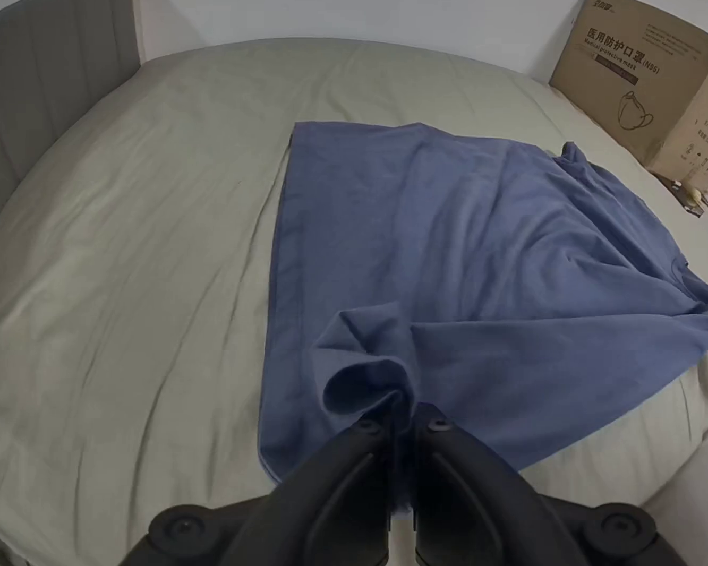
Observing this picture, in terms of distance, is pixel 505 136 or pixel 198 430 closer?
pixel 198 430

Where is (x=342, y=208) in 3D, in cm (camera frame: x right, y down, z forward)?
(-1.2, -6.7, 27.1)

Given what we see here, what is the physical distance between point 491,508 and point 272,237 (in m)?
0.240

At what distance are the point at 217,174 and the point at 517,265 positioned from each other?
315 mm

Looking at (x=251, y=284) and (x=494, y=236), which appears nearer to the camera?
(x=251, y=284)

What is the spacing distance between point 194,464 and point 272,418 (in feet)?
0.199

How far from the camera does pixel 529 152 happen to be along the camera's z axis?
36.7 cm

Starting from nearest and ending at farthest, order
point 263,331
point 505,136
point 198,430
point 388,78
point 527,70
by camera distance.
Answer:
point 198,430
point 263,331
point 505,136
point 388,78
point 527,70

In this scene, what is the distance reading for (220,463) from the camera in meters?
0.149

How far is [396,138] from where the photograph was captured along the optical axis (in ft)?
1.131

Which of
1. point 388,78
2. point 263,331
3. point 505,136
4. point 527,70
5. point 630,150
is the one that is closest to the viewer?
point 263,331

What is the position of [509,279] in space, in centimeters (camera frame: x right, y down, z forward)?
(12.9, -0.3, 23.0)

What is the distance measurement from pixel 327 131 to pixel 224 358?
29.2 centimetres

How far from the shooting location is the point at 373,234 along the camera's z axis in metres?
0.253

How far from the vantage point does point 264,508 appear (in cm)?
5.5

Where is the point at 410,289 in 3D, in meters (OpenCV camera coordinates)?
(0.042, 0.005, 0.223)

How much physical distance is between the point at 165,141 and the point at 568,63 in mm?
1303

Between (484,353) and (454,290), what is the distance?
0.059m

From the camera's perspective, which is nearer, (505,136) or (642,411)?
(642,411)

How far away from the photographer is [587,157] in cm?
44.7

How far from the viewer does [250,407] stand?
0.171m

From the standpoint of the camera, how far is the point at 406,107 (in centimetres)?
43.2

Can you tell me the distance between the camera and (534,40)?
29.04 inches
